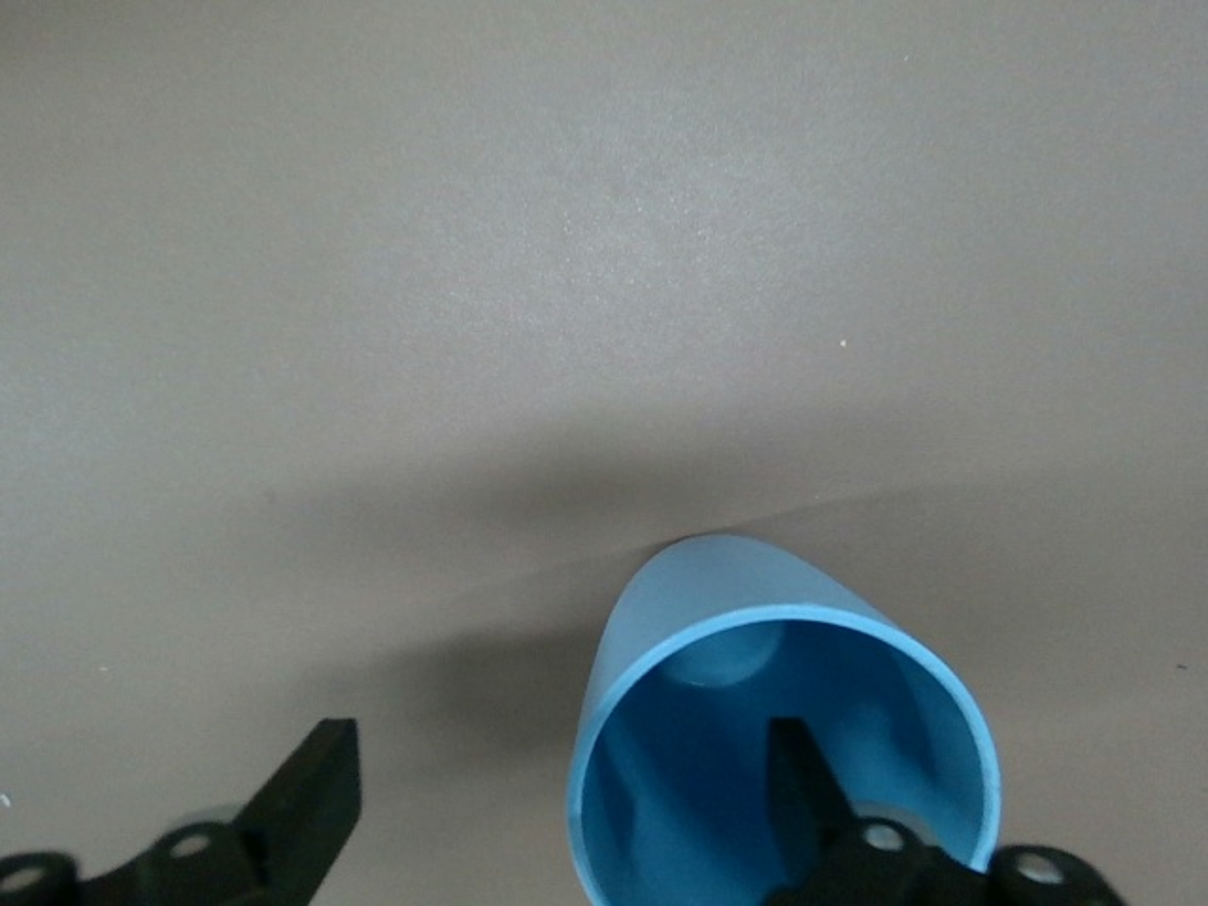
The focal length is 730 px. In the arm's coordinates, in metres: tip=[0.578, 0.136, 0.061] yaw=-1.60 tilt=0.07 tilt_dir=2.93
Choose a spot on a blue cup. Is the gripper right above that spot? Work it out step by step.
Blue cup: at (708, 774)
Spot straight below the gripper: (563, 737)
Error right in the image ≈ 0.036 m
Error up in the image ≈ -0.031 m
Image right, in the arm's axes = (cos(yaw), sin(yaw)) = (cos(-1.60), sin(-1.60)) = (-0.029, -1.000)
Image up, in the arm's axes = (-sin(yaw), cos(yaw)) = (1.000, -0.029)
Move = error right × image right + error up × image up = 0.036 × (-0.029, -1.000) + (-0.031) × (1.000, -0.029) = (-0.032, -0.035) m
New position = tip + move = (0.578, 0.136) + (-0.032, -0.035) = (0.546, 0.101) m
Length of the move = √((-0.032)² + (-0.035)²) = 0.047 m
Lined up (within 0.02 m)? 0.047 ≥ 0.02, so no
